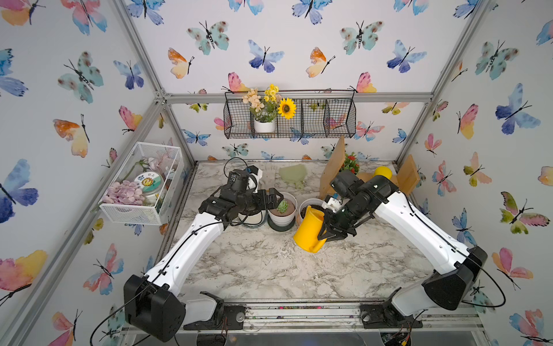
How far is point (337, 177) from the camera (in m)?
0.593
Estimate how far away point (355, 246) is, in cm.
92.2
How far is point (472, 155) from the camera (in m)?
0.769
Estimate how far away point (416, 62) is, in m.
0.862
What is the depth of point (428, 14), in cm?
74.3
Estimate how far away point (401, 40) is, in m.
0.811
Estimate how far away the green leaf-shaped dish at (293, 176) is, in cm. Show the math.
Opposite edges: (281, 176), (305, 176)
Actual size ≈ 13.2 cm
Apparent size = 305 - 281 = 24 px
Focal length ≈ 220 px
Depth = focal length · actual size / apparent size = 220 · 13.2 / 24 = 121.0 cm
